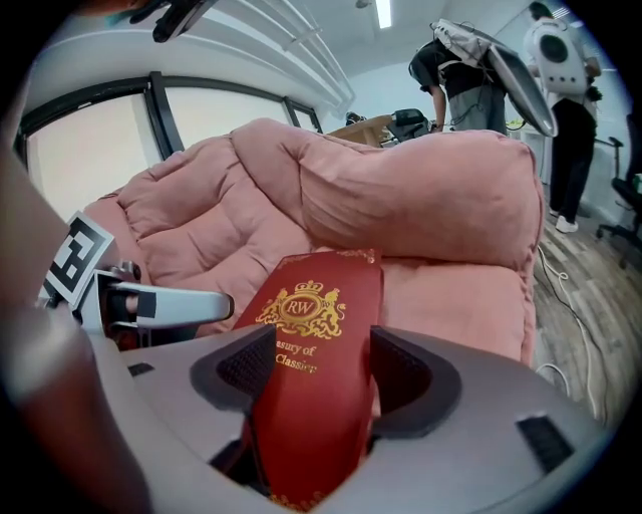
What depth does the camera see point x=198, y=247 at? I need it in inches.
10.8
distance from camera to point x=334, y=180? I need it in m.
0.221
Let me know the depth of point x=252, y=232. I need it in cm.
31.4
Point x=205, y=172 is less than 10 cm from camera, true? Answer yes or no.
No
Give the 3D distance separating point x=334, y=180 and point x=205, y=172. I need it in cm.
33.7
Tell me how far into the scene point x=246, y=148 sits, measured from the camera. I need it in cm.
33.9
